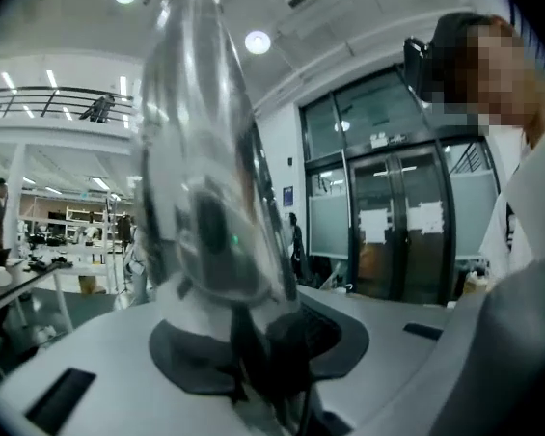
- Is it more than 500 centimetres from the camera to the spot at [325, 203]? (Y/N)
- N
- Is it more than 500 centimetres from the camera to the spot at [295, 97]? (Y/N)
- N
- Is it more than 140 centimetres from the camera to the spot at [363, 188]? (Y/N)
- Y
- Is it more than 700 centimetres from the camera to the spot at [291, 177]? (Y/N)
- N
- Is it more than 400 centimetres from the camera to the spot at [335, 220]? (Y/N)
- N
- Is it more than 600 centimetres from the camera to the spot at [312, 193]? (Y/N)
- N
